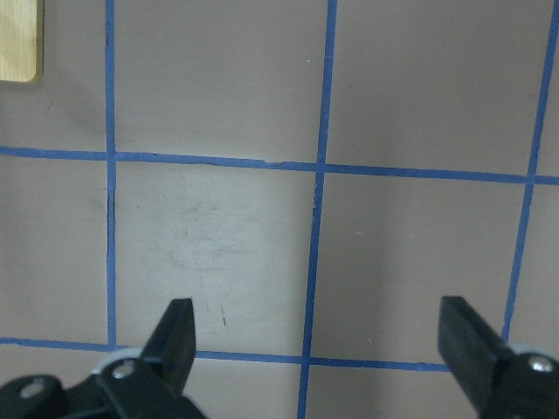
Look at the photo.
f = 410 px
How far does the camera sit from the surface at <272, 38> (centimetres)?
44.3 centimetres.
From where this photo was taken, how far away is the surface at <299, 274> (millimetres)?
485 millimetres.
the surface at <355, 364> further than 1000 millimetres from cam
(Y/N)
N.
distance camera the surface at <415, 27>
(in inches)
17.3 inches.
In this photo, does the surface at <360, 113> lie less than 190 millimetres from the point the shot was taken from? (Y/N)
N.
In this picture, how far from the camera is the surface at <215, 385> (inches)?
20.1 inches.
